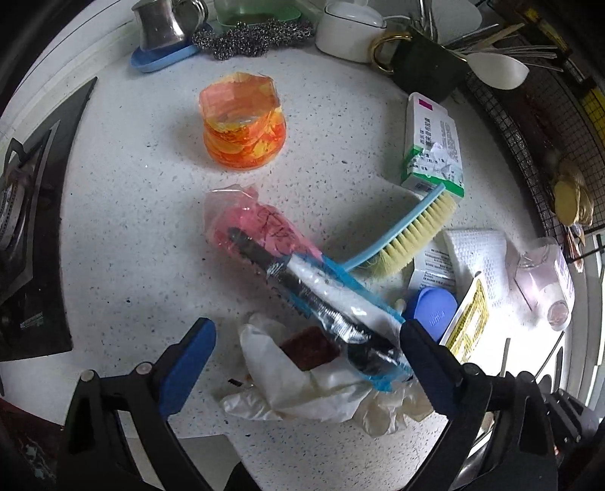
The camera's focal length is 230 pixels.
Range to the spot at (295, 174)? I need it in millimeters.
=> 173 mm, roughly.
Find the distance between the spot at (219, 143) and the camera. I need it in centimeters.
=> Close to 13 cm.
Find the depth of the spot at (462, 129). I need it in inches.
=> It's about 8 in away.
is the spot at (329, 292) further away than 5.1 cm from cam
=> Yes.
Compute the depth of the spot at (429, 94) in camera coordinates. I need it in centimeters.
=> It's about 20 cm away.
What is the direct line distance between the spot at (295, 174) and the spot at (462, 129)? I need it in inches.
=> approx 9 in
